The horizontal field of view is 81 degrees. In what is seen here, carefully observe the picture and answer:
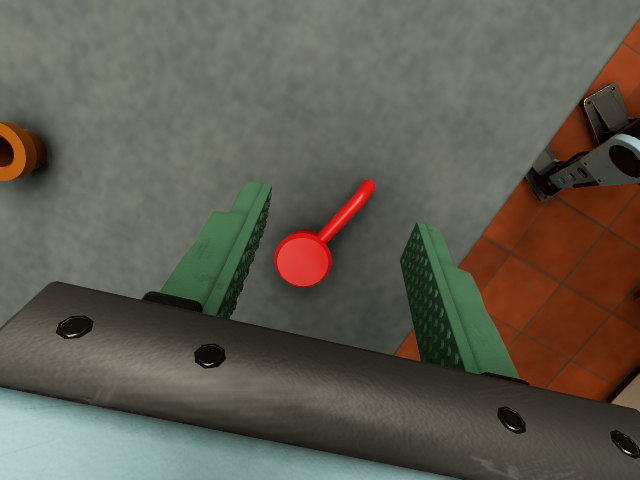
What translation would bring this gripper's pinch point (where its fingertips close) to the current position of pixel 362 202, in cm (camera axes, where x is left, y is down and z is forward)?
(-1.6, -1.5, 5.8)

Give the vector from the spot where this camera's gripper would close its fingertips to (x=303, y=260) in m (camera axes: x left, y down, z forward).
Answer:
(0.017, 0.018, 0.065)

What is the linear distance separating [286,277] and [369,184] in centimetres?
7.3

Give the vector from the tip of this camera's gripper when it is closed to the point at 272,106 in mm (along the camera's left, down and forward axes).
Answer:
(35, -71, 64)

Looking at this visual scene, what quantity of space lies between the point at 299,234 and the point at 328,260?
0.075ft

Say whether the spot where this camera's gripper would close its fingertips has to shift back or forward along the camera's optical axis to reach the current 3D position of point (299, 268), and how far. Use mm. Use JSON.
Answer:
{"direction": "forward", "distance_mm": 67}

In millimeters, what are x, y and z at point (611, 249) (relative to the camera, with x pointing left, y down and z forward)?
(-880, 29, 1124)

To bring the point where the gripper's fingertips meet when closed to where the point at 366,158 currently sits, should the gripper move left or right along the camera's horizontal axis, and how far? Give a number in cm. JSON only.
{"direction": "right", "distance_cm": 2.0}

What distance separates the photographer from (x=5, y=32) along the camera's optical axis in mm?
208

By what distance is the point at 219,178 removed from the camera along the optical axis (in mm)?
229

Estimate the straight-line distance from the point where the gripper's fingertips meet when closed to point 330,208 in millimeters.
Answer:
82

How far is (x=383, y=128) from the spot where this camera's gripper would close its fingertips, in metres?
0.093

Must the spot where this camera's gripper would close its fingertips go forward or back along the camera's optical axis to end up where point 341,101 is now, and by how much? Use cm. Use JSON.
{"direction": "forward", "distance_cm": 6.2}

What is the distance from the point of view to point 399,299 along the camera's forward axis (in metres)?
0.249

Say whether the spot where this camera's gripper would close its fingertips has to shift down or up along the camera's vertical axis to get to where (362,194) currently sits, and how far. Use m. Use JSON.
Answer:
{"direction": "up", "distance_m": 0.019}

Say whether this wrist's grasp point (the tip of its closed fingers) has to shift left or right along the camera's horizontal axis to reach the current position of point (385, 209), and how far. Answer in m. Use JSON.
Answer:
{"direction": "right", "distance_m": 0.033}

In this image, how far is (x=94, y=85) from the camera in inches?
8.48

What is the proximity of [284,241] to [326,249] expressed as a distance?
0.082 ft

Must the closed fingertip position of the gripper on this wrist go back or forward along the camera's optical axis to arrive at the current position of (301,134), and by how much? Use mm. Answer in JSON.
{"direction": "forward", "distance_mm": 68}

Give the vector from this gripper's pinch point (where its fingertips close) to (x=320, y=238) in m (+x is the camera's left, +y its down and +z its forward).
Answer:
(0.008, 0.006, 0.065)
